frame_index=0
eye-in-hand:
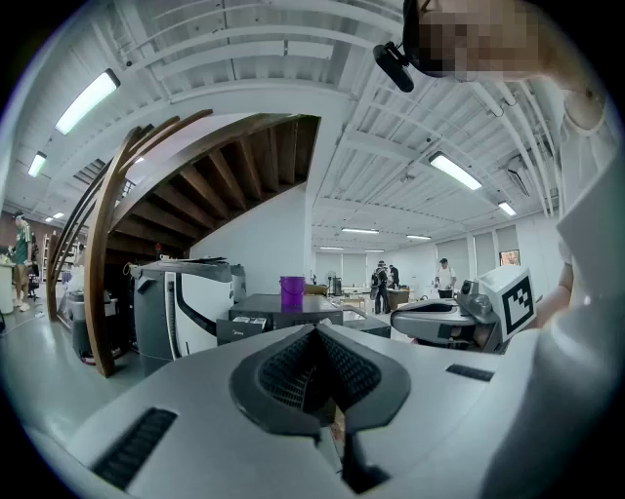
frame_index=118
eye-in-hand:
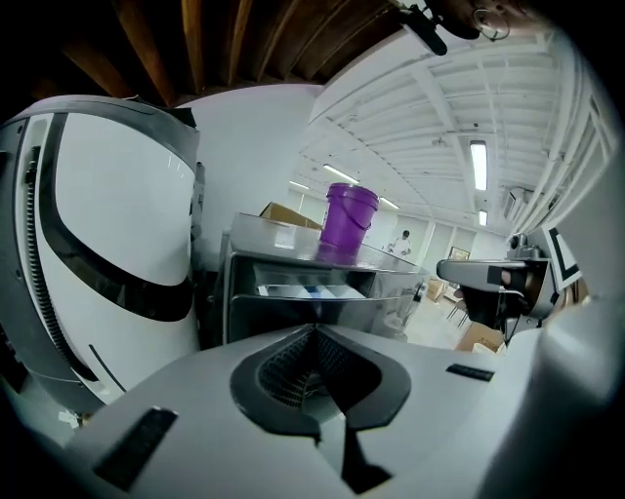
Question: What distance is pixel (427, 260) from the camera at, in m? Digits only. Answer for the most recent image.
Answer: 4.62

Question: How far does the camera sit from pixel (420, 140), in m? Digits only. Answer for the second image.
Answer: 1.65

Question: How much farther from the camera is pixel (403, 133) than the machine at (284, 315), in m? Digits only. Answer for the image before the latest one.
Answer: 0.61

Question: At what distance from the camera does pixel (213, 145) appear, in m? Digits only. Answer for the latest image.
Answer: 1.01

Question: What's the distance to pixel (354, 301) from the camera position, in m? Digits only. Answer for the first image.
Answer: 4.70

